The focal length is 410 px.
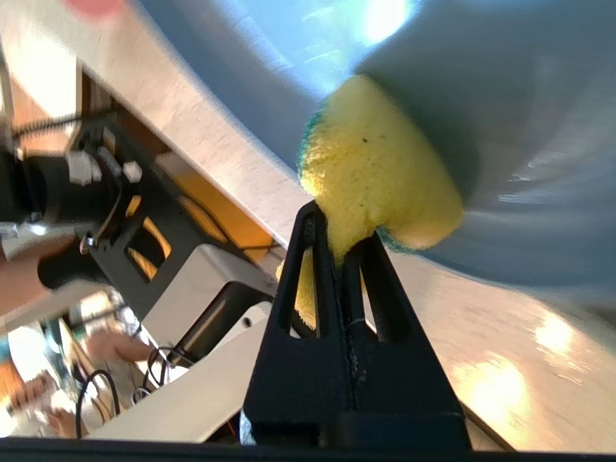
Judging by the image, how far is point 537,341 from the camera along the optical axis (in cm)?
23.7

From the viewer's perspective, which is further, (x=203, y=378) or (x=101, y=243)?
(x=101, y=243)

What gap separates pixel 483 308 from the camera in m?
0.25

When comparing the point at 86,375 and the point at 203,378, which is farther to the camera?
the point at 86,375

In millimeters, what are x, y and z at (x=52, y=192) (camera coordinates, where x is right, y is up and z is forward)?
(-252, 38, 396)

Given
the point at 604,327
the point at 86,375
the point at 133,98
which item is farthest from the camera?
the point at 86,375

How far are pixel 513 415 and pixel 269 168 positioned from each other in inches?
9.30

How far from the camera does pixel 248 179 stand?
345 mm

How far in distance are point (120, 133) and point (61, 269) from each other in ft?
1.59

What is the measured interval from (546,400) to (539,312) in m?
0.06

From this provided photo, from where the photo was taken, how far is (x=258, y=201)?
1.133 feet

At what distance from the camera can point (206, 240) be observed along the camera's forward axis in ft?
1.41

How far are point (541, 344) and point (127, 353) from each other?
72.46 inches

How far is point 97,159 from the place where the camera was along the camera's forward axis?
1.480 ft

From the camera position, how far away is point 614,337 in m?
0.21

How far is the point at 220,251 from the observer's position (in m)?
0.42

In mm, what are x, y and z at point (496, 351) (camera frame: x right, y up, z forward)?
(114, -73, 254)
